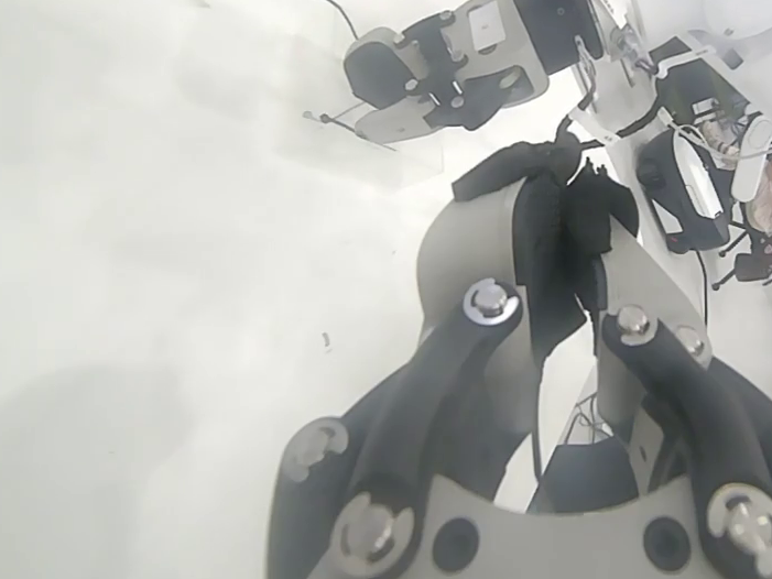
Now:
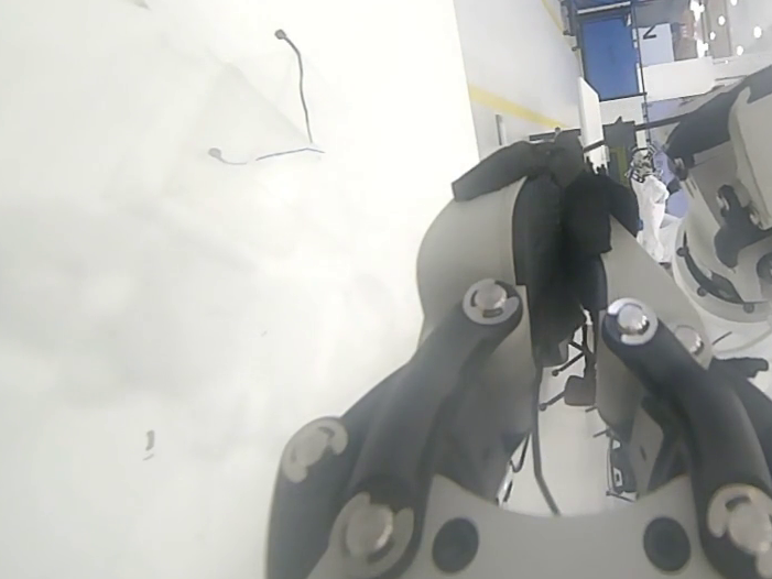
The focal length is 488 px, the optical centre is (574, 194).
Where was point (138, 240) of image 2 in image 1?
[267, 195]
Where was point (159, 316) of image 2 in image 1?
[303, 250]
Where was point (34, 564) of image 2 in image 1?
[271, 422]
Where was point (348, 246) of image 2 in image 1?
[450, 169]
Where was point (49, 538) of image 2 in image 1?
[275, 407]
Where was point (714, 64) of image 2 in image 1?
out of view
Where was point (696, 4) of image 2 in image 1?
out of view
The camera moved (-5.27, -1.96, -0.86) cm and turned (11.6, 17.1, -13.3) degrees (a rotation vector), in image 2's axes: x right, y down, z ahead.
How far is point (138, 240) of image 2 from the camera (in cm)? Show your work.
Same point in image 1: (267, 195)
Lens distortion: small
With the camera's turn undone = (267, 195) rotated by (-11.6, -17.1, 13.3) degrees = (4, 196)
Disparity in x = 4 - 138 = -134 px
Pixels from centre = 4 - 574 = -570 px
Depth = (focal length * move right - pixels from centre * move ahead) / disparity = (488 * (-5.27) - (-570) * (-0.86)) / (-134) = (-2571.76 - 490.2) / (-134) = -3061.96 / (-134) = 22.9 cm
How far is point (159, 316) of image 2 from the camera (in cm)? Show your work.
Same point in image 1: (303, 250)
Lens distortion: small
With the camera's turn undone = (303, 250) rotated by (-11.6, -17.1, 13.3) degrees = (29, 277)
Disparity in x = 29 - 159 = -130 px
Pixels from centre = 29 - 574 = -545 px
Depth = (focal length * move right - pixels from centre * move ahead) / disparity = (488 * (-5.27) - (-545) * (-0.86)) / (-130) = (-2571.76 - 468.7) / (-130) = -3040.46 / (-130) = 23.4 cm
